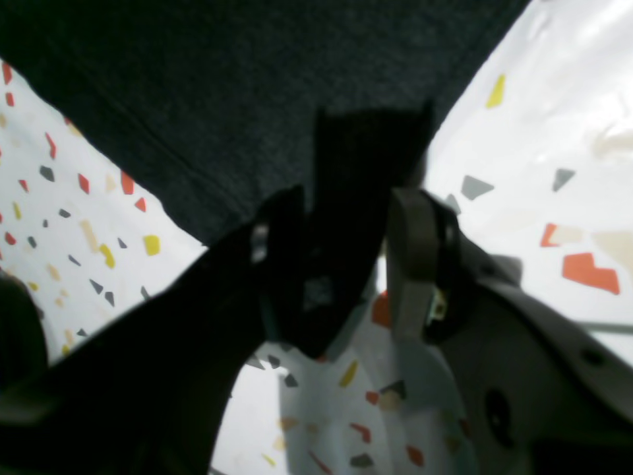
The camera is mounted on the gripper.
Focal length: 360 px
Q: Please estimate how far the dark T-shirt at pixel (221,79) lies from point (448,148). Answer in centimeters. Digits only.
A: 7.3
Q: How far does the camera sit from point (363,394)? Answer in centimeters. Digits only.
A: 13.1
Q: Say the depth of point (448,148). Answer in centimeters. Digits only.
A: 9.4
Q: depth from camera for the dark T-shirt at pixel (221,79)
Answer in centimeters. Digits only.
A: 11.6
